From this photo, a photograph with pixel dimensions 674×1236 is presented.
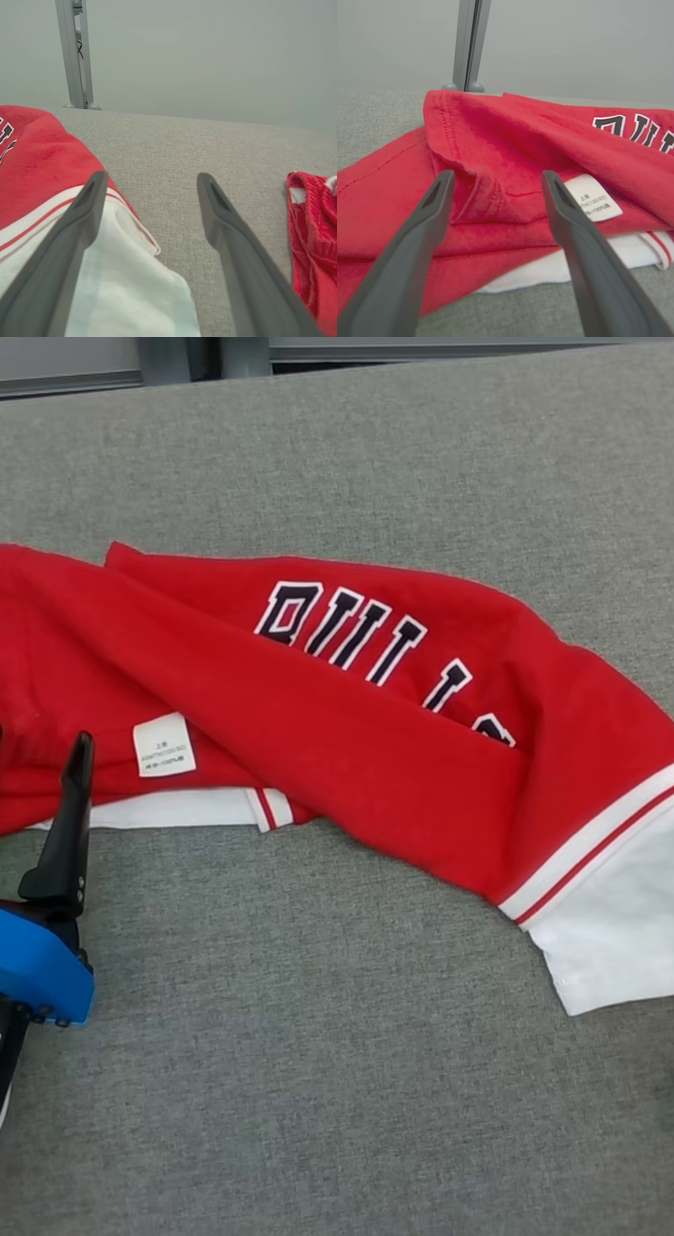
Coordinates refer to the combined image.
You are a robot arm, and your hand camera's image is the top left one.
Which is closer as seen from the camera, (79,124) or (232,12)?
(79,124)

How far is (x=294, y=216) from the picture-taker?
0.633 ft

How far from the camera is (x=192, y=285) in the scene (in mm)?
145

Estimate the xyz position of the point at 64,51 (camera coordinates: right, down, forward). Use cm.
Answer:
(-25.7, -29.3, 54.0)

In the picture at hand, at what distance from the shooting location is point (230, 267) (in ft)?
0.241

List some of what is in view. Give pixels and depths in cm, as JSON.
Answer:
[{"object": "white cuff", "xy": [119, 280], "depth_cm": 12.3}]

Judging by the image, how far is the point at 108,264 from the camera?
0.123 metres

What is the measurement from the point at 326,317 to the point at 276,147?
8.63 inches

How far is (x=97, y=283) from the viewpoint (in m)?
0.120

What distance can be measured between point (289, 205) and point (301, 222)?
0.082 ft

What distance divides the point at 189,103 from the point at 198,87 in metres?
0.049

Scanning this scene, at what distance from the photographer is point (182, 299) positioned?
0.405 feet

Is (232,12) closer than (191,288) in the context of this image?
No

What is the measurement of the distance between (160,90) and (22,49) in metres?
0.362

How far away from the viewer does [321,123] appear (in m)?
0.664

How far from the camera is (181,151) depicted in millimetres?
266

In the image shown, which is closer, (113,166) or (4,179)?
(4,179)

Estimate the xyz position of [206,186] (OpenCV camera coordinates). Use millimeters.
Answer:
(15, 8, 96)
